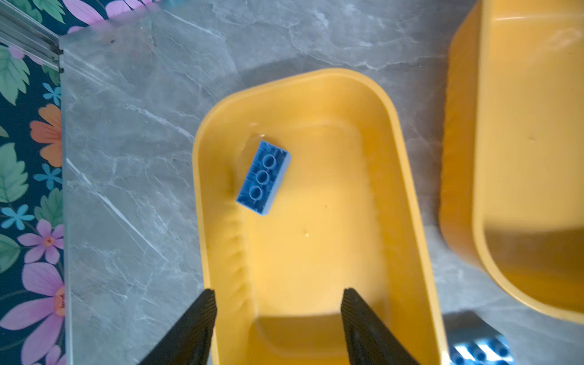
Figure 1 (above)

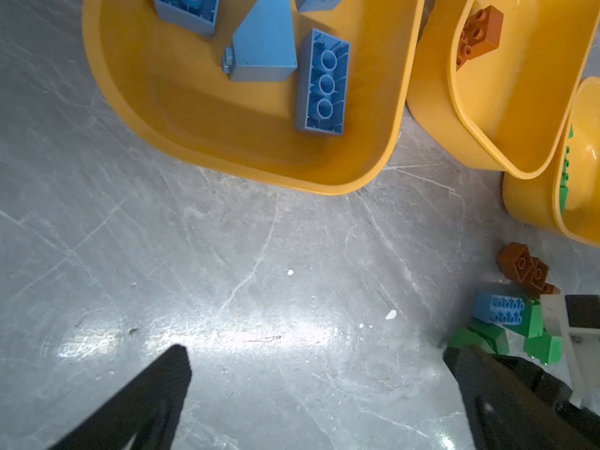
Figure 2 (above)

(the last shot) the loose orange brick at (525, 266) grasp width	0.043 meters
